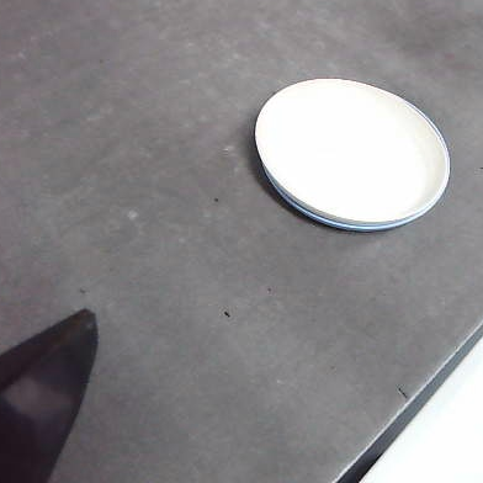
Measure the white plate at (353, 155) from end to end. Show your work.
True size: about 20.1 cm
Endpoints: (257, 124), (445, 186)
Apparent size = sqrt((445 - 257)^2 + (186 - 124)^2) = 198 px
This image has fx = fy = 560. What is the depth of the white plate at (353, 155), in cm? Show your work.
Distance from the camera = focal length * true size / apparent size = 560 * 20.1 / 198 = 56.8 cm
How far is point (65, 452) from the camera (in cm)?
40.2
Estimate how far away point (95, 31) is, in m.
0.68
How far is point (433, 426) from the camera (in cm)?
44.3
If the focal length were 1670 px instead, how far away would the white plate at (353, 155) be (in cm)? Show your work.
Distance from the camera = focal length * true size / apparent size = 1670 * 20.1 / 198 = 169.5 cm
